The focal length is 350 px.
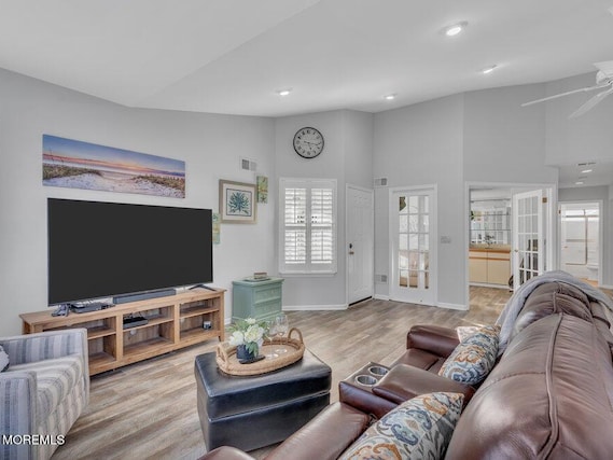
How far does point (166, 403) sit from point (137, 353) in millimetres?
795

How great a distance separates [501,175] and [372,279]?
2.60 meters

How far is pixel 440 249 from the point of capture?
546cm

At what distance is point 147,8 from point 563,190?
29.5 feet

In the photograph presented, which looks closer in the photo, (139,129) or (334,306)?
(139,129)

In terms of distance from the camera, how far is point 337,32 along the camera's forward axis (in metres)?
2.97

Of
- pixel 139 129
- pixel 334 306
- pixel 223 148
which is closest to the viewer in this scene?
pixel 139 129

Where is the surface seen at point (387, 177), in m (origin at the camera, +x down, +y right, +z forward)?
(-0.90, 1.38, 5.95)

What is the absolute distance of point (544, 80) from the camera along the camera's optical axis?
198 inches

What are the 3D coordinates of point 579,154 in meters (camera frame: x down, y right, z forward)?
(-1.07, 3.86, 4.95)

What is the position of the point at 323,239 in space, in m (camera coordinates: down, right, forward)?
(0.15, 0.26, 5.28)

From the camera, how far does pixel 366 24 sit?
290cm

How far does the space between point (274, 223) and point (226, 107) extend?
1.78 metres

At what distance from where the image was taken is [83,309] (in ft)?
9.22

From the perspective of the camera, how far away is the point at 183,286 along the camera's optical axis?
360 cm

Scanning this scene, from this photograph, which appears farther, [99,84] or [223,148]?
[223,148]

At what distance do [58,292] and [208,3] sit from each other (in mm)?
2381

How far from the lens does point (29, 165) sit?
9.36ft

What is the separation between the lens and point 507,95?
5.21m

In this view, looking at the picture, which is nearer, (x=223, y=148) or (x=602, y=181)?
(x=223, y=148)

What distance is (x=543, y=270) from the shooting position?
532 centimetres

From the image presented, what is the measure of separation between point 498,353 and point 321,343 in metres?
2.26

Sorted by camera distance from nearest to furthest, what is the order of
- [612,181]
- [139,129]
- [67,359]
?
1. [67,359]
2. [139,129]
3. [612,181]
